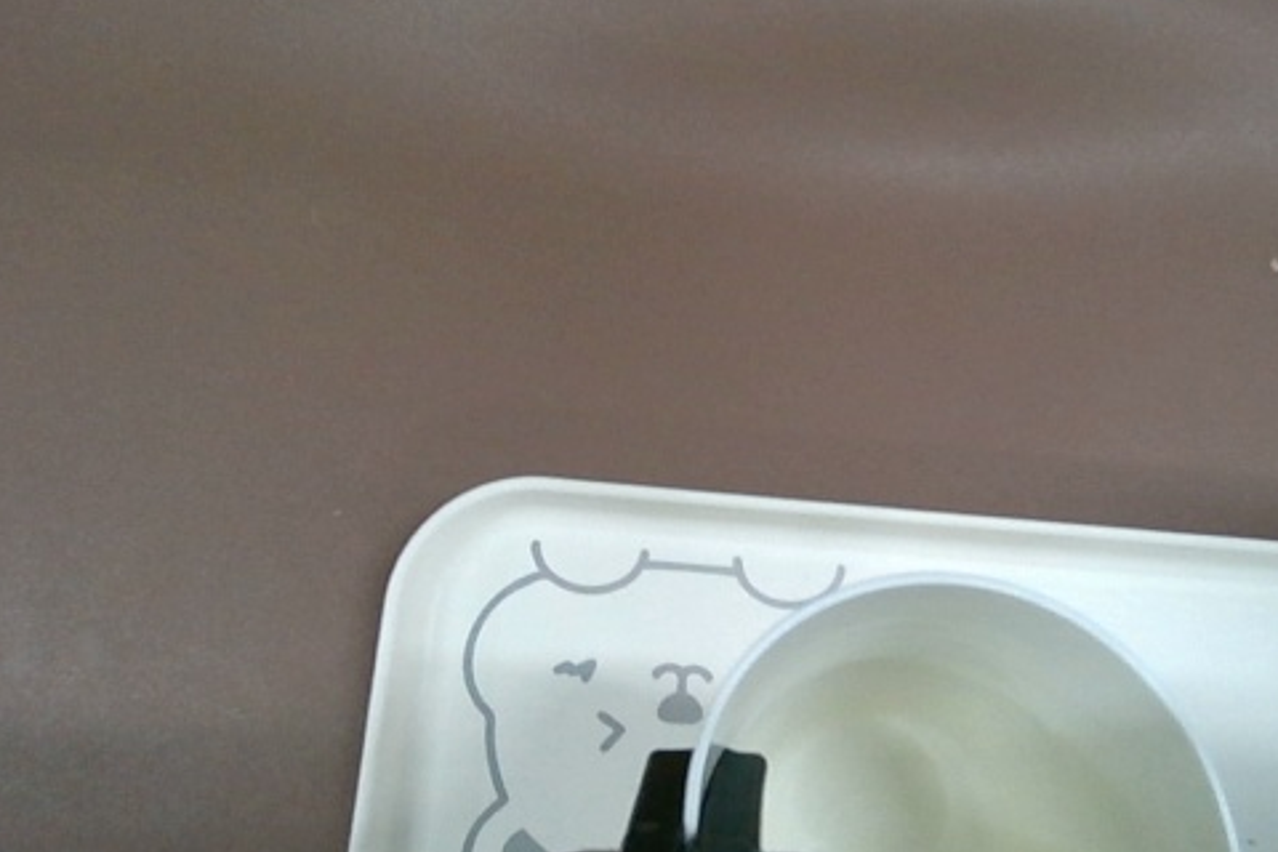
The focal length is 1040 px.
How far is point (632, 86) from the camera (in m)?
0.294
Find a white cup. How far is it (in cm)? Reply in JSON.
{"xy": [957, 736], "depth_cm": 19.0}
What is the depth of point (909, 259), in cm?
29.2
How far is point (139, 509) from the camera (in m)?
0.246
